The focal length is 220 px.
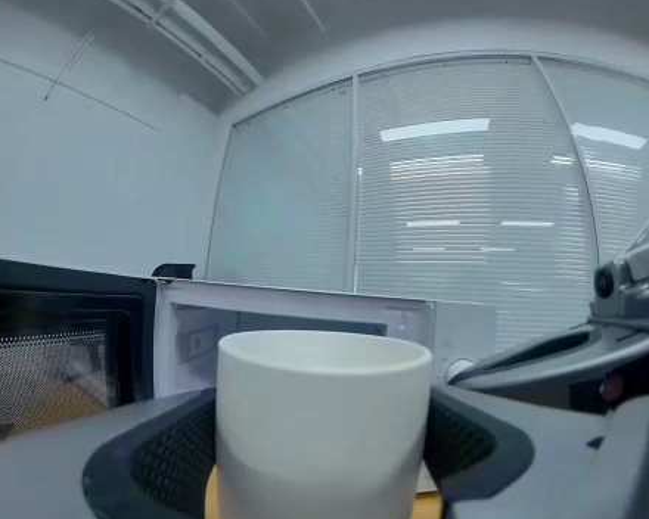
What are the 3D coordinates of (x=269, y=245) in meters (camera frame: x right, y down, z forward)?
(-0.339, -0.088, 1.341)

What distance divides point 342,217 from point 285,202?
0.41 metres

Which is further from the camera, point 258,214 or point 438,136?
point 258,214

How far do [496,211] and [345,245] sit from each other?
70.7cm

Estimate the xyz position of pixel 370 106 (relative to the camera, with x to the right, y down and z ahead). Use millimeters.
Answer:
(275, -905, 1178)

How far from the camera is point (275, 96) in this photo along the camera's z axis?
1590 millimetres

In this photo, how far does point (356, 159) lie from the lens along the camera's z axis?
115.0cm

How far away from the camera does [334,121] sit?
128.0 centimetres

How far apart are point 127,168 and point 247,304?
5.887ft

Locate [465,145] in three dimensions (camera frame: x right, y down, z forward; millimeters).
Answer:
(670, -555, 914)

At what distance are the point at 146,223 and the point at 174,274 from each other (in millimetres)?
480

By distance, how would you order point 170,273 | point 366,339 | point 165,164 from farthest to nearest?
point 165,164, point 170,273, point 366,339

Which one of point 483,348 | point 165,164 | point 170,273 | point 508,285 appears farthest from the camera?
point 165,164

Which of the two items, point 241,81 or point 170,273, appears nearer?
point 170,273

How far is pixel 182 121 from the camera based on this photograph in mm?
1615

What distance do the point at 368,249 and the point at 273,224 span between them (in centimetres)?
62.6

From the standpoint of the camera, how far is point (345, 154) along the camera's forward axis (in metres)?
1.20

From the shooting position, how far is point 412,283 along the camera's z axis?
3.057 ft

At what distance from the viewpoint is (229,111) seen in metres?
1.86

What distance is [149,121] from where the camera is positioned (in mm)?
1356

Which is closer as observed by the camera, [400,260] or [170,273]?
[400,260]

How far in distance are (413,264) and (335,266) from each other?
38.0cm

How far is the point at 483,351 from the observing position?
212mm
